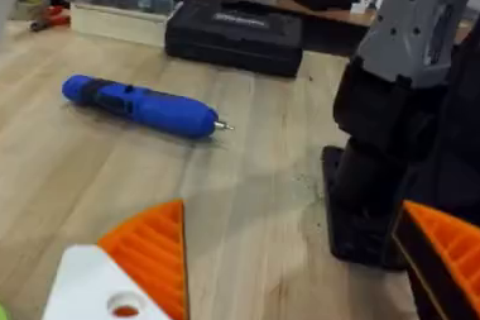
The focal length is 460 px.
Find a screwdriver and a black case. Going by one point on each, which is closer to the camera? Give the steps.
Screwdriver: pixel (144, 103), depth ≈ 56.2 cm
Black case: pixel (233, 29), depth ≈ 78.5 cm
Comparison: 56.2 < 78.5
Answer: screwdriver
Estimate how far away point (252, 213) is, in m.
0.464
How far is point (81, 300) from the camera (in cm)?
10.8
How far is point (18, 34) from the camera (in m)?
0.801
